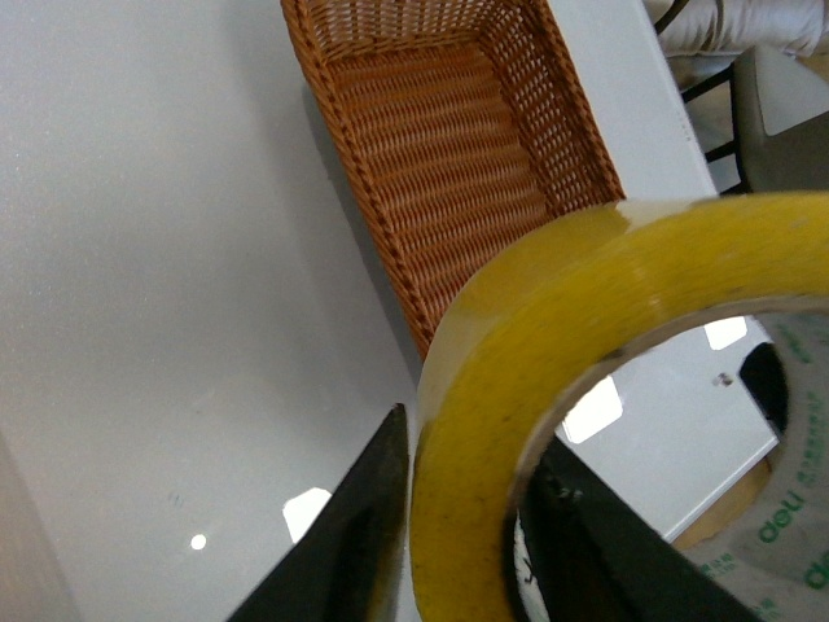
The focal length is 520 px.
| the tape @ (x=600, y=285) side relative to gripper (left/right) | Right. |
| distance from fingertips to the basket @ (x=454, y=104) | 38.0 cm. |
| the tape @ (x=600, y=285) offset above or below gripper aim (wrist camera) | 3.9 cm up. |
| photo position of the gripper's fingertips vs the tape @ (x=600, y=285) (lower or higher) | Lower. |
